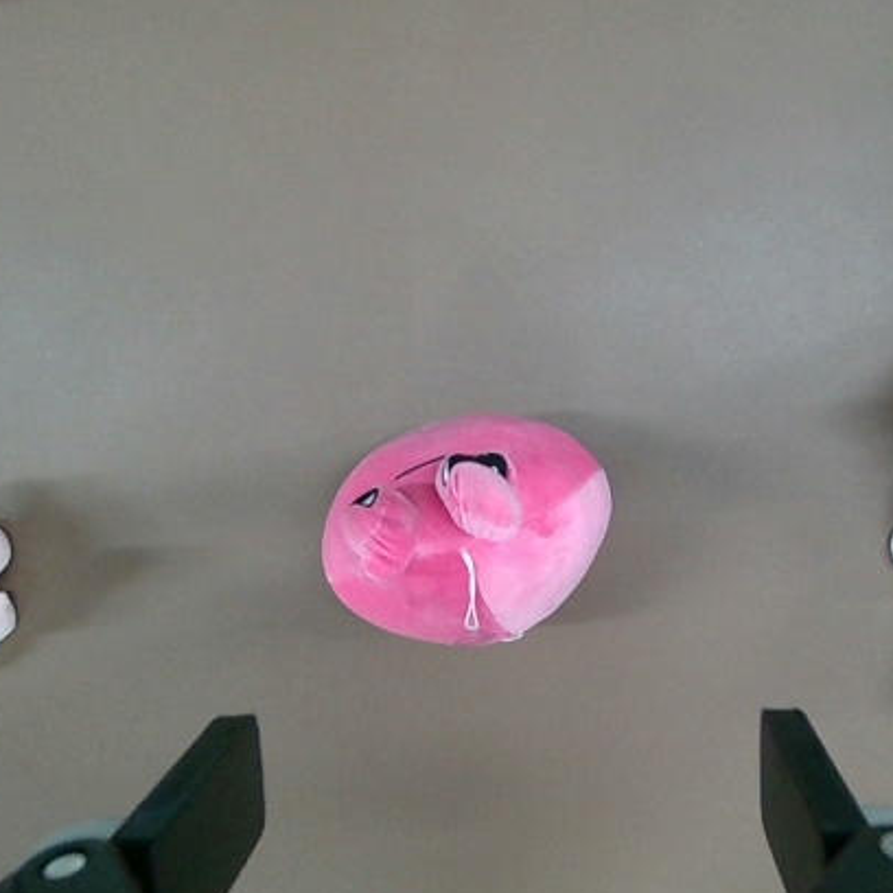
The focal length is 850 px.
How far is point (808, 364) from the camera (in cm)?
61.2
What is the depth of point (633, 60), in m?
0.604
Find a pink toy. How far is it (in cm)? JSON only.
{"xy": [467, 526], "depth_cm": 45.6}
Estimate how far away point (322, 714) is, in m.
0.652
